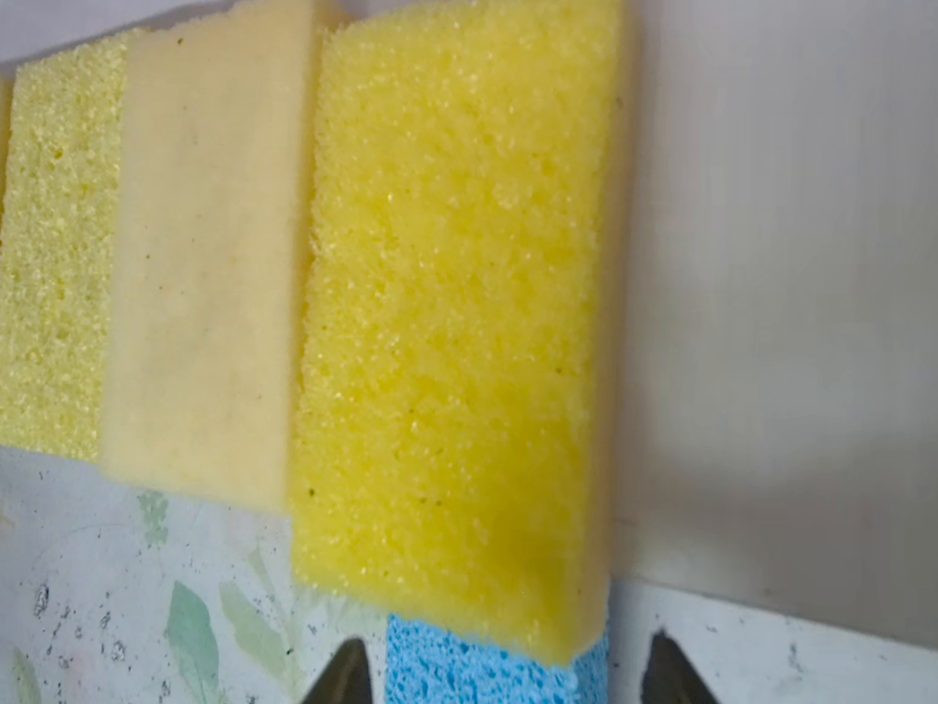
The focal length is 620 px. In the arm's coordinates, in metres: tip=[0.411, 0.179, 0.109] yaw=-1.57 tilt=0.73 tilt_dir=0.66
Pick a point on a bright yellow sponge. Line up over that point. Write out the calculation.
Bright yellow sponge: pixel (461, 307)
Spot straight below the gripper: (554, 626)
Offset right in the image ≈ -0.019 m
Offset up in the image ≈ 0.053 m
Image right, in the arm's axes = (cos(yaw), sin(yaw)) = (cos(-1.57), sin(-1.57)) = (0.001, -1.000)
Image up, in the arm's axes = (-sin(yaw), cos(yaw)) = (1.000, 0.001)
Move = offset right · image right + offset up · image up = -0.019 · (0.001, -1.000) + 0.053 · (1.000, 0.001) = (0.053, 0.019) m
New position = tip + move = (0.411, 0.179) + (0.053, 0.019) = (0.464, 0.198) m
Length of the move = √(0.053² + 0.019²) = 0.056 m
Lined up before moving (within 0.02 m)? 0.056 ≥ 0.02, so no
